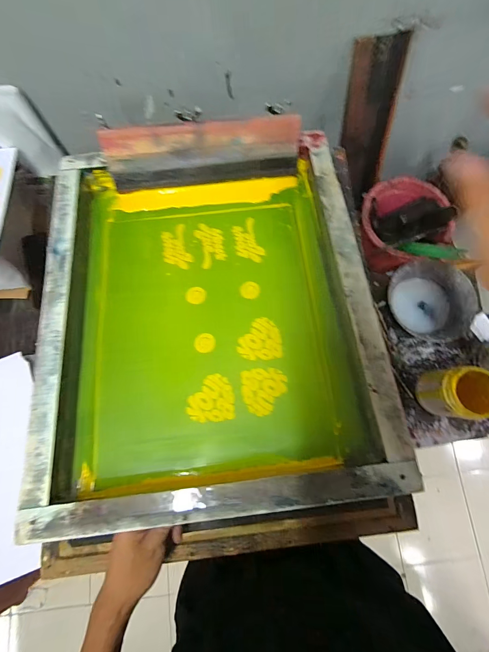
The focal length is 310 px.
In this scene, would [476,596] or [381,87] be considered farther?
[476,596]

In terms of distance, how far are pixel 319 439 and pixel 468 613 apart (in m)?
1.428

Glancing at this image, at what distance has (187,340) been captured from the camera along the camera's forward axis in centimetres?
41.5

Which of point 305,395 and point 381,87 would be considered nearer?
point 305,395

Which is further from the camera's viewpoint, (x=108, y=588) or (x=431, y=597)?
(x=431, y=597)

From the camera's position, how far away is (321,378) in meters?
0.399

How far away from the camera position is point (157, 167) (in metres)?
0.469

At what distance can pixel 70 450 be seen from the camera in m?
0.368

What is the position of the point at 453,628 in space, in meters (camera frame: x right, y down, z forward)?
(0.786, 1.141, 1.183)

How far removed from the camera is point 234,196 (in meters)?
0.506

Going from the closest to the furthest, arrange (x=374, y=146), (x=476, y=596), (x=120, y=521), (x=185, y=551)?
(x=120, y=521) → (x=185, y=551) → (x=374, y=146) → (x=476, y=596)

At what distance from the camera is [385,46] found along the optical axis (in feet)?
1.543

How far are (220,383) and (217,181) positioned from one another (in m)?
0.316

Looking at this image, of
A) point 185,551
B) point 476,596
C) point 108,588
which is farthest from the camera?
point 476,596

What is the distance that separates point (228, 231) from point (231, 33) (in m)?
0.429

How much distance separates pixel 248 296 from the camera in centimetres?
43.7

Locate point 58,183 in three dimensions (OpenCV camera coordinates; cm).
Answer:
(-27.2, -20.9, 45.9)

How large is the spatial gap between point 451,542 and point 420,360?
1.126 meters

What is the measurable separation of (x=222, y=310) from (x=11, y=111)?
46.4cm

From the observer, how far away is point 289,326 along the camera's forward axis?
425mm

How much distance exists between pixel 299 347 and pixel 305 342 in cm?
1.1

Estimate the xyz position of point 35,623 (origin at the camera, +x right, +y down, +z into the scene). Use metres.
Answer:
(-1.028, 1.461, 1.542)

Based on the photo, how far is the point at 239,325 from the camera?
42.4 cm
